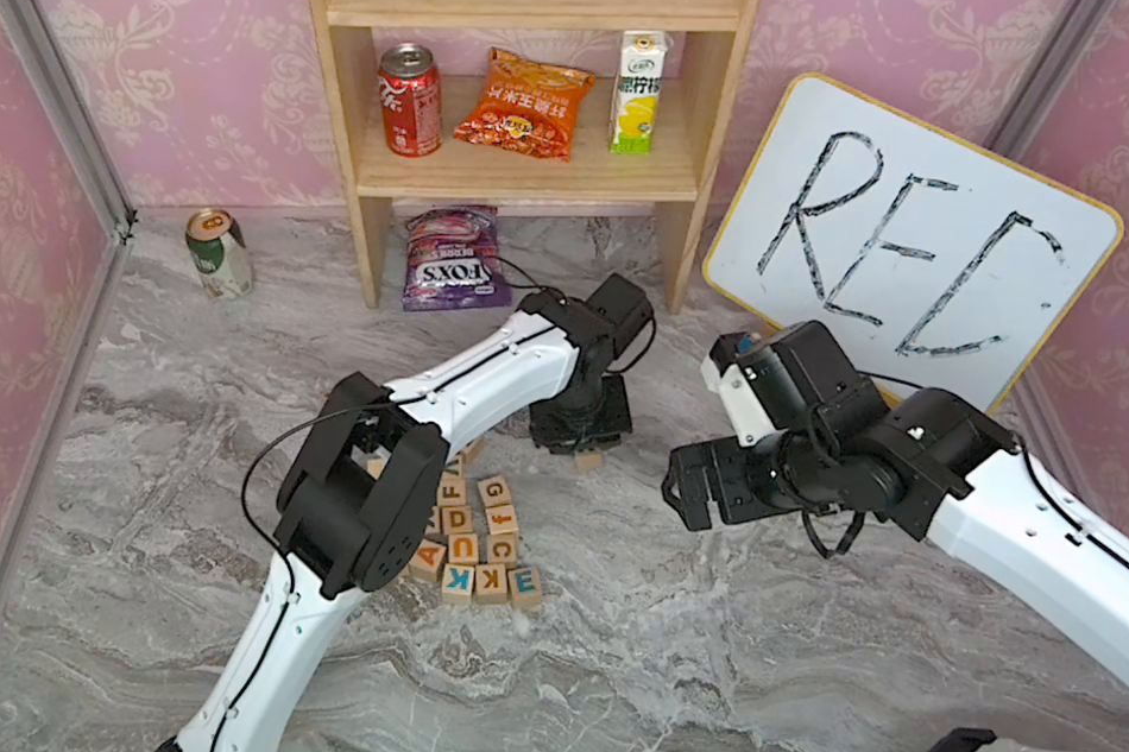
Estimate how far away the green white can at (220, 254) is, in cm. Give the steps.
Endpoints: (208, 207), (233, 301)
True size ≈ 12.1 cm
Size in the image = sqrt((233 - 208)^2 + (301 - 207)^2) = 97 px
Focal length ≈ 880 px
Distance = focal length * true size / size in the image = 880 * 12.1 / 97 = 109.8 cm
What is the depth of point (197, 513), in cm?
95.6
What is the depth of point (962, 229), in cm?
88.3
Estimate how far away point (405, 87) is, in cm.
90.9
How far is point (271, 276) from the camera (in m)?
1.161
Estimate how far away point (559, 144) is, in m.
0.972
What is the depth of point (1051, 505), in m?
0.491
